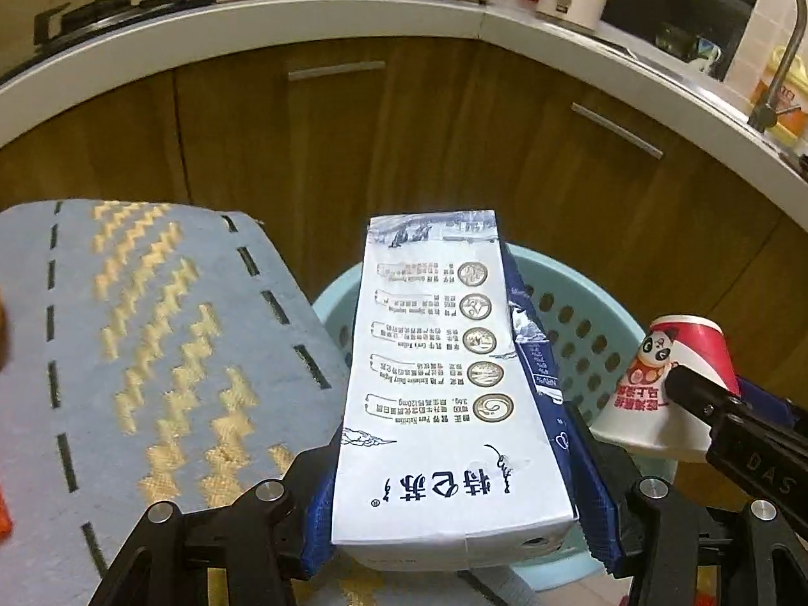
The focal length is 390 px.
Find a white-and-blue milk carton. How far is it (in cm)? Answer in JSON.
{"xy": [444, 391], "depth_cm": 10.4}
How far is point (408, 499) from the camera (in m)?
0.080
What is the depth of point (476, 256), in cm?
14.1
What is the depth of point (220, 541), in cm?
5.8
